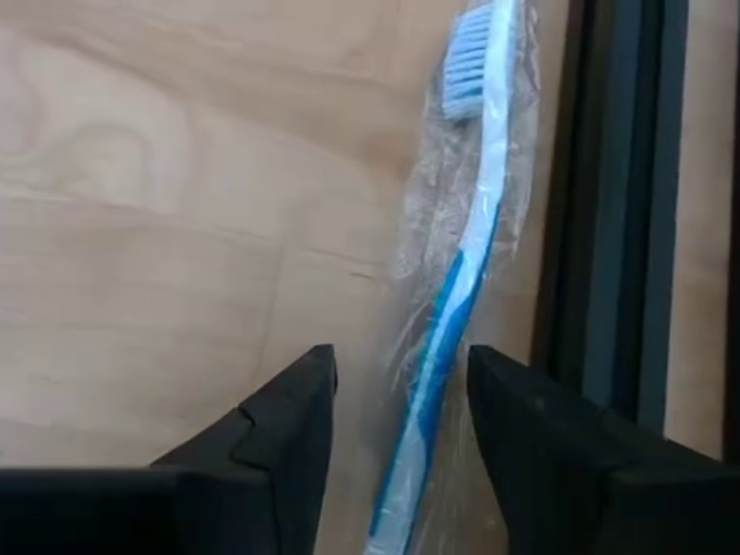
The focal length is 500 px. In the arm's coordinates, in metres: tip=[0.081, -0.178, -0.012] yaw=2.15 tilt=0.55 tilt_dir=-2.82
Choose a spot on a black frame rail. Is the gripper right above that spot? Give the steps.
Black frame rail: pixel (618, 216)
Going straight down, the gripper lands at: (396, 365)
Offset right in the image: about 0.042 m
Offset up in the image: about 0.030 m
Image right, in the arm's axes = (cos(yaw), sin(yaw)) = (cos(2.15), sin(2.15)) = (-0.547, 0.837)
Image up, in the arm's axes = (-sin(yaw), cos(yaw)) = (-0.837, -0.547)
Move = offset right * image right + offset up * image up = 0.042 * (-0.547, 0.837) + 0.030 * (-0.837, -0.547) = (-0.048, 0.019) m
Goal = tip + move = (0.081, -0.178) + (-0.048, 0.019) = (0.033, -0.159) m
Distance to move = sqrt((-0.048)^2 + 0.019^2) = 0.052 m
Lined up (within 0.02 m)? 0.052 >= 0.02, so no
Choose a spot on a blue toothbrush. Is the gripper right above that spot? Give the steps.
Blue toothbrush: pixel (460, 293)
Going straight down, the gripper lands at: (396, 365)
Offset right in the image: about 0.008 m
Offset up in the image: about 0.014 m
Image right, in the arm's axes = (cos(yaw), sin(yaw)) = (cos(2.15), sin(2.15)) = (-0.547, 0.837)
Image up, in the arm's axes = (-sin(yaw), cos(yaw)) = (-0.837, -0.547)
Move = offset right * image right + offset up * image up = 0.008 * (-0.547, 0.837) + 0.014 * (-0.837, -0.547) = (-0.016, -0.001) m
Goal = tip + move = (0.081, -0.178) + (-0.016, -0.001) = (0.065, -0.179) m
Distance to move = sqrt((-0.016)^2 + (-0.001)^2) = 0.016 m
Lined up (within 0.02 m)? 0.016 < 0.02, so yes
